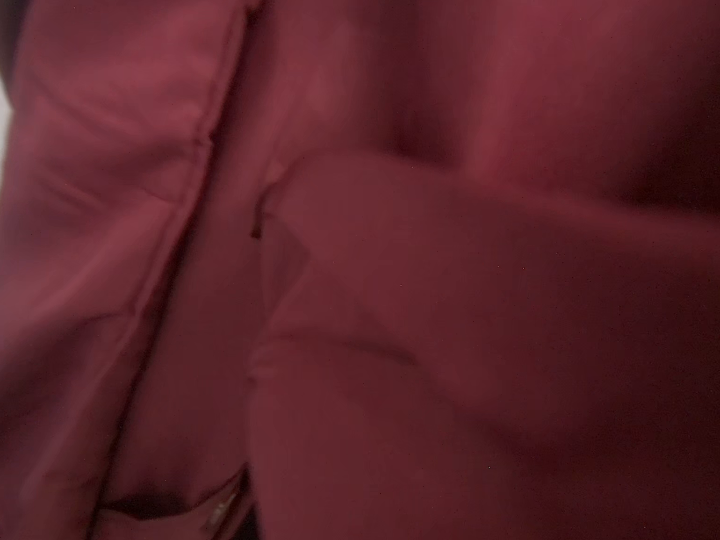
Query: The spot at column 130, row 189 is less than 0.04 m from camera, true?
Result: no
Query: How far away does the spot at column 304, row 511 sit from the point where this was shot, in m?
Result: about 0.078 m
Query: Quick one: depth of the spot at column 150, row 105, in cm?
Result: about 6.8 cm
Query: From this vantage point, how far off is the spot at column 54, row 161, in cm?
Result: about 7.1 cm
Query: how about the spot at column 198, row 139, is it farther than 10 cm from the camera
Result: no
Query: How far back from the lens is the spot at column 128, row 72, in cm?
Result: about 6.7 cm
